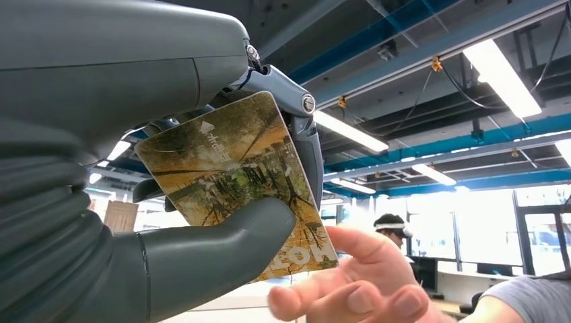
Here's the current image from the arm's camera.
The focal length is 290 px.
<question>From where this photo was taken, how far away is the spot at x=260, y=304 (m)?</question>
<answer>0.381 m</answer>
